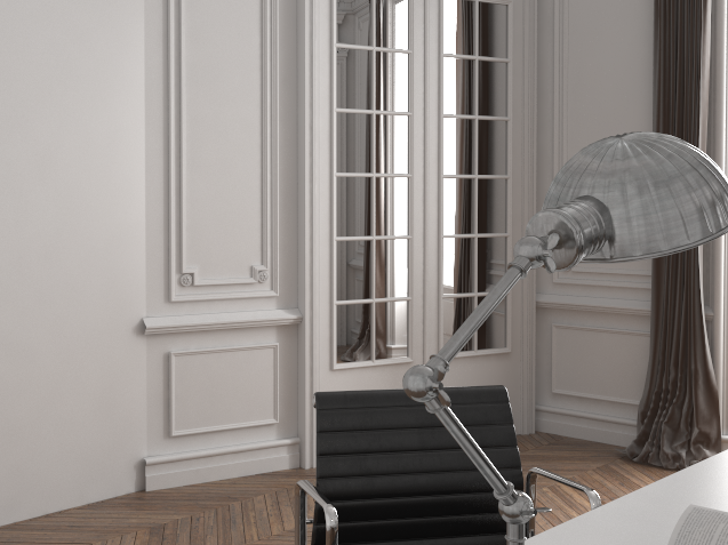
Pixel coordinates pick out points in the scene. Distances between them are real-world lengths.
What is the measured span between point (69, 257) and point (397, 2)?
2242 mm

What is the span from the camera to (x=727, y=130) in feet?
17.3

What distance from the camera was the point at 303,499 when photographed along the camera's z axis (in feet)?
7.59

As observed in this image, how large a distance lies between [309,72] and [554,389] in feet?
7.87

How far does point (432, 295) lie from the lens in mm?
5607

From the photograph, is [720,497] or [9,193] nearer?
[720,497]

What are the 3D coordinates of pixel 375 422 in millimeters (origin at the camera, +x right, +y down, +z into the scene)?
(25, 345, 2358)

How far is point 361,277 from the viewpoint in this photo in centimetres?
534

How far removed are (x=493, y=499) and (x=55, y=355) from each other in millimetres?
2579

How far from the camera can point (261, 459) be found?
5087 mm

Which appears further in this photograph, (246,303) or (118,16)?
(246,303)

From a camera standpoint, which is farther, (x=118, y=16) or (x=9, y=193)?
(x=118, y=16)

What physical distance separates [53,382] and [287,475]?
131 centimetres

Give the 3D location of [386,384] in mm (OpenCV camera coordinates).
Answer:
(119, 599, 5470)

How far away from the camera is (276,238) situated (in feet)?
16.7

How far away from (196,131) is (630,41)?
2488 millimetres

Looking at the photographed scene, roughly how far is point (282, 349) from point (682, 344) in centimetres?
209

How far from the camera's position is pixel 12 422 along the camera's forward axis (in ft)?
13.9

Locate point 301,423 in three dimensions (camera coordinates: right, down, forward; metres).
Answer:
(-0.32, 0.77, 5.21)

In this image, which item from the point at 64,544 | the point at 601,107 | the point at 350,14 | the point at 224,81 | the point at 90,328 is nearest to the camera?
the point at 64,544

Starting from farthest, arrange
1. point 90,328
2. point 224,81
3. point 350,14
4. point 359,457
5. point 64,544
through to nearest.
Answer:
point 350,14 > point 224,81 > point 90,328 > point 64,544 > point 359,457

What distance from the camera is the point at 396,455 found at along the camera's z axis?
235cm

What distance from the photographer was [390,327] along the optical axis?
5.46 m
